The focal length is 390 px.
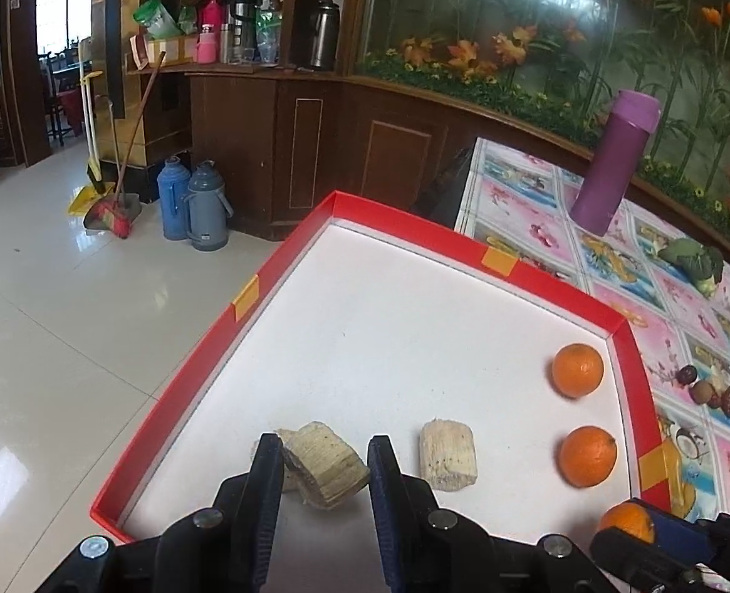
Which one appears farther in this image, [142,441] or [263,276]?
[263,276]

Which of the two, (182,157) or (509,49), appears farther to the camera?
(182,157)

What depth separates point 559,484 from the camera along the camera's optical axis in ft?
0.55

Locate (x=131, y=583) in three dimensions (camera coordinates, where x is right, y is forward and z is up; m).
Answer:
(-0.047, 0.052, -0.058)

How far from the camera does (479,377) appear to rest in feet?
0.70

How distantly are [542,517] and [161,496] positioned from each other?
175 millimetres

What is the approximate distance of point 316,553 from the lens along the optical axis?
122 mm

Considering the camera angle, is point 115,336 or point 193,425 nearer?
point 193,425

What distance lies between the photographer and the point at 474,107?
1209 mm

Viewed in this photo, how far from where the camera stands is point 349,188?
156.1 centimetres

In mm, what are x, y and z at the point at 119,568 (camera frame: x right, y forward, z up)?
(-51, 54, -56)

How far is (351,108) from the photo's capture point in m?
1.34

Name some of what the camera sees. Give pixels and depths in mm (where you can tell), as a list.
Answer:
- red-rimmed white tray (455,238): 281 mm
- purple bottle (615,163): 416 mm
- green vegetable (693,257)

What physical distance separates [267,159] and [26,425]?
127.6cm

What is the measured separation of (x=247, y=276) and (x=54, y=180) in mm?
1940

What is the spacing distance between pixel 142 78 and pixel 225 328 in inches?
72.68

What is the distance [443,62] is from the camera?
118.9cm

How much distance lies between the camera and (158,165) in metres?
1.73
